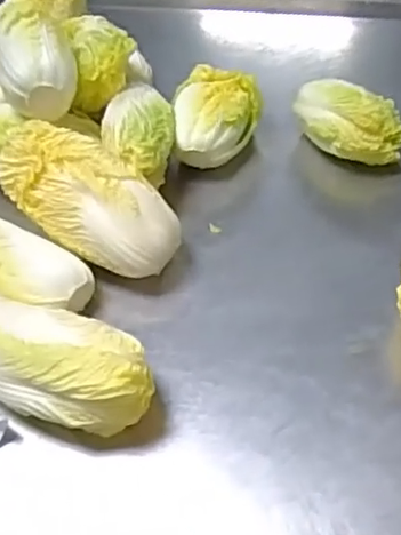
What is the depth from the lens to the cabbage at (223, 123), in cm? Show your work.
Opposite edges: (209, 64), (209, 168)
Real size across the line of sight ≈ 11.9 cm
Size in pixels = 168 - 64 = 104 px
Focal length ≈ 690 px
Distance from the camera = focal length · real size / size in pixels = 690 · 11.9 / 104 = 79.0 cm
